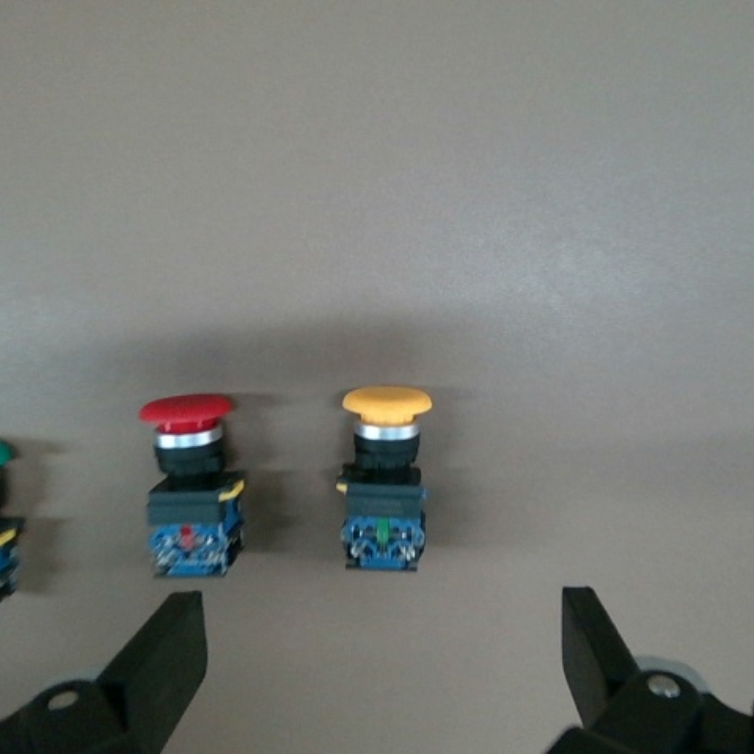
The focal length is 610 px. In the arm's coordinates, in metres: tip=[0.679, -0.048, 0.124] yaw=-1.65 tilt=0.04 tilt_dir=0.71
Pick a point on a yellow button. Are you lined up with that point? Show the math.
Yellow button: at (384, 470)
Going straight down, the gripper lands at: (402, 496)
Offset right in the image ≈ -0.008 m
Offset up in the image ≈ 0.011 m
Image right, in the arm's axes = (cos(yaw), sin(yaw)) = (cos(-1.65), sin(-1.65)) = (-0.079, -0.997)
Image up, in the arm's axes = (-sin(yaw), cos(yaw)) = (0.997, -0.079)
Move = offset right * image right + offset up * image up = -0.008 * (-0.079, -0.997) + 0.011 * (0.997, -0.079) = (0.012, 0.007) m
Target = tip + move = (0.679, -0.048) + (0.012, 0.007) = (0.691, -0.041) m
Length of the move = sqrt(0.012^2 + 0.007^2) = 0.014 m
Lined up (within 0.02 m)? 0.014 < 0.02, so yes
